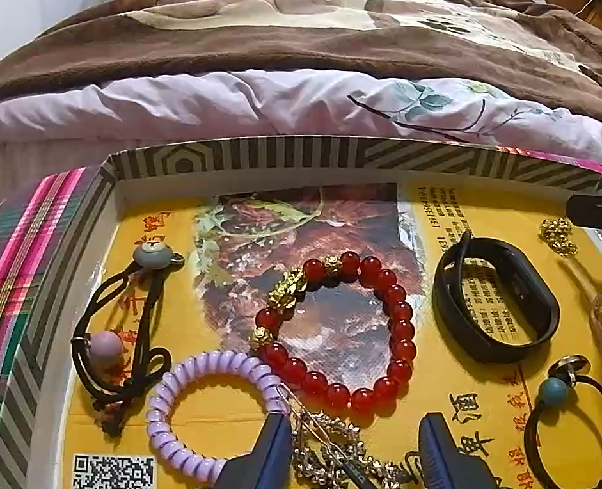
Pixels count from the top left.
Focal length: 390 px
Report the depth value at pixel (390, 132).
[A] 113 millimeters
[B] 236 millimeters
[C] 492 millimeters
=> [C]
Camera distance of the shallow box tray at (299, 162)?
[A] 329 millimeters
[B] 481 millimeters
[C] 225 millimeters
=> [C]
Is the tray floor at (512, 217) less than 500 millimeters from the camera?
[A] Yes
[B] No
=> [A]
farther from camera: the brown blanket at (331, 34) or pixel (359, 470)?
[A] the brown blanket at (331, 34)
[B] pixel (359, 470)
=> [A]
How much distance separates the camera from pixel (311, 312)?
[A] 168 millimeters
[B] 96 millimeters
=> [A]
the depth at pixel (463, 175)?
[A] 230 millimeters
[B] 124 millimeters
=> [A]
